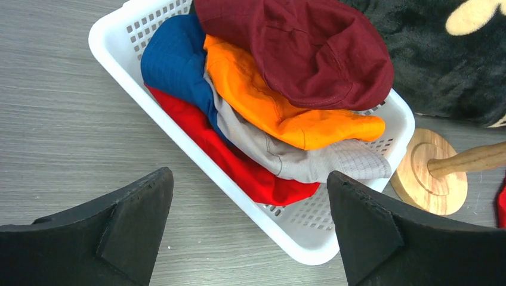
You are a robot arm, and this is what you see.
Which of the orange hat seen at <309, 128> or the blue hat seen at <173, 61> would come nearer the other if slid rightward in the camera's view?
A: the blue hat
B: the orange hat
A
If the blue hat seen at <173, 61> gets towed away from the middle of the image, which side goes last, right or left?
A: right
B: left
A
